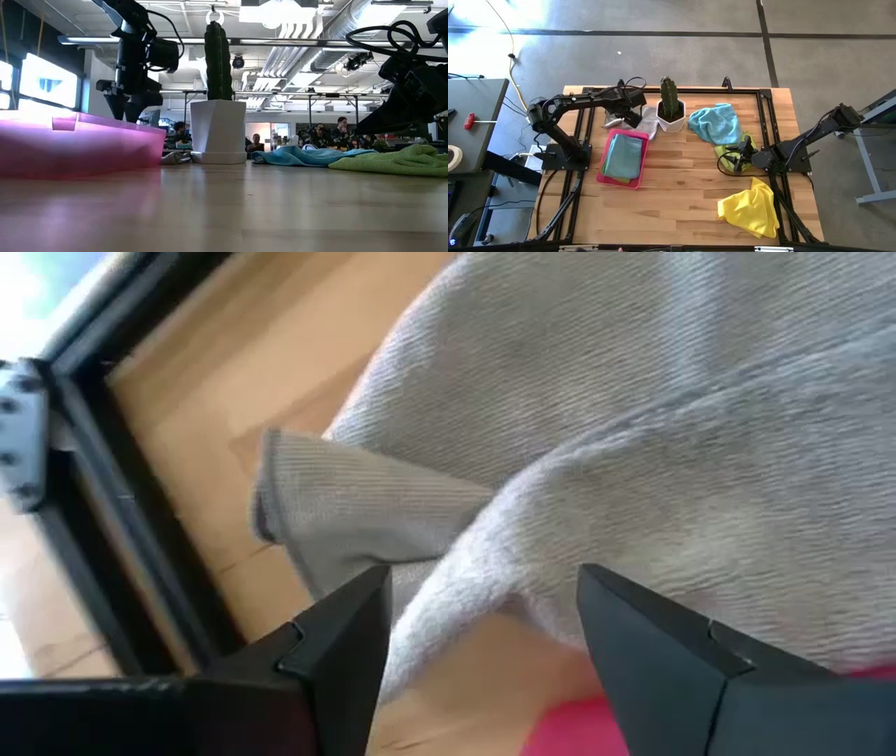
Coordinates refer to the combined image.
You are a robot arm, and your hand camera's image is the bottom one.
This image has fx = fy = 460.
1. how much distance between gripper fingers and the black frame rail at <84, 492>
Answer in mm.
258 millimeters.
